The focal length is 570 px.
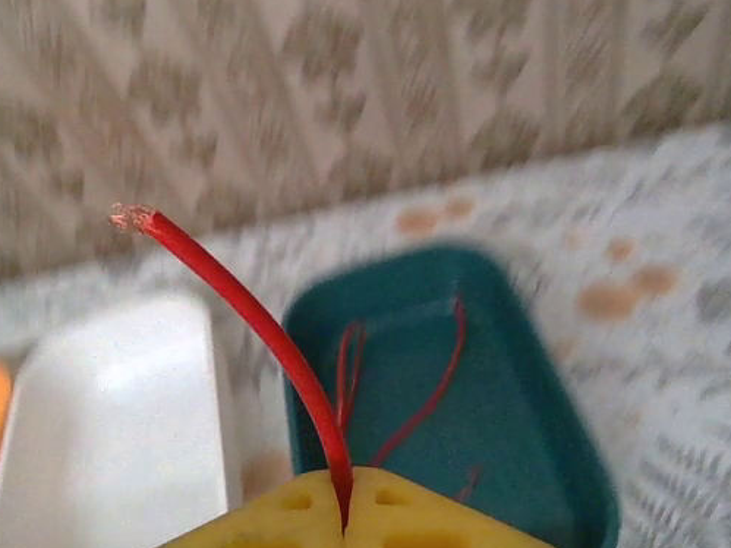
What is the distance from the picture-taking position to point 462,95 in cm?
51.3

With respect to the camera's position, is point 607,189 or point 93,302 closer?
point 607,189

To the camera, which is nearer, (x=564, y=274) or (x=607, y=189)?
(x=564, y=274)

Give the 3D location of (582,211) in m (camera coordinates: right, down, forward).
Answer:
(0.185, -0.053, 0.500)

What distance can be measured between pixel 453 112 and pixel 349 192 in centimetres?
12.9

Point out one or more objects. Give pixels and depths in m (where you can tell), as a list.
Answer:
- teal tray [520, 402]: 0.391 m
- red wire [252, 308]

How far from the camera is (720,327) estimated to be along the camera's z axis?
40.2 centimetres

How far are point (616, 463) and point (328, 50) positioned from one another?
1.223 feet

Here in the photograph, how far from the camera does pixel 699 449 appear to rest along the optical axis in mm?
353

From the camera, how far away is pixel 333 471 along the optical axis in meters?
0.084

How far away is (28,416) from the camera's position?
417mm

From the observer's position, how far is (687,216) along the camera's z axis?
47.1 cm

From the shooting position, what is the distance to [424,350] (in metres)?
0.438

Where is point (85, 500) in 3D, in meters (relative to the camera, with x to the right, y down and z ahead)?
(-0.212, 0.172, 0.417)

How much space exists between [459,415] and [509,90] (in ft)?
0.956

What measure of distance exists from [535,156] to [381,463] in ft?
1.117

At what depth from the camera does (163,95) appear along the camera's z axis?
0.490 meters

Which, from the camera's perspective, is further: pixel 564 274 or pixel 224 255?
pixel 224 255
